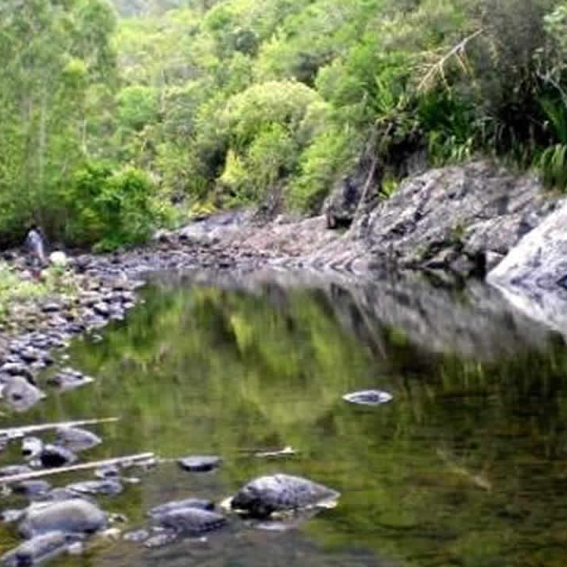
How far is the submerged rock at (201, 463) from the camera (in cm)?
885.9
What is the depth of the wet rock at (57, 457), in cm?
910.2
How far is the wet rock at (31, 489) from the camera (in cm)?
824.2
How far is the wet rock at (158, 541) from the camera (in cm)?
693.8
